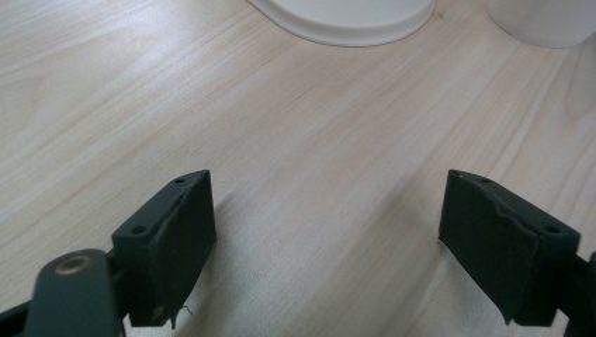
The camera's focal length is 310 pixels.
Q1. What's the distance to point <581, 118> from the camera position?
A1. 14.2 cm.

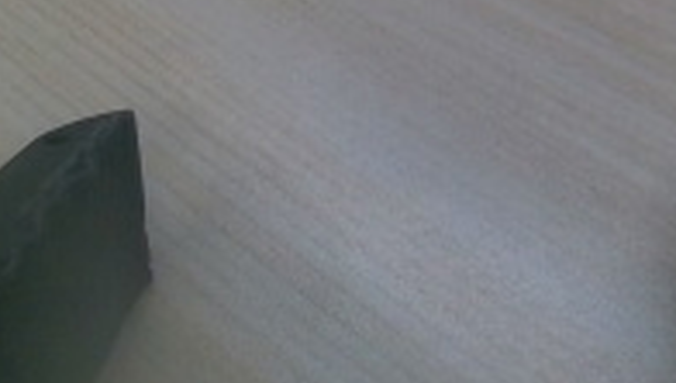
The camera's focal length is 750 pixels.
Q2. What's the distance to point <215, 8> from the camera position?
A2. 12.4 cm.

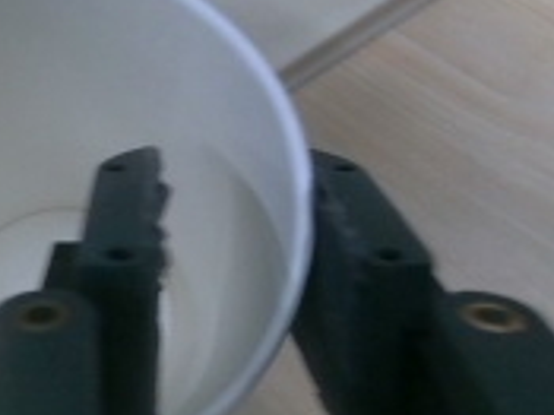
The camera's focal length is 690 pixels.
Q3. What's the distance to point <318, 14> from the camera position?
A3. 22.6 cm.

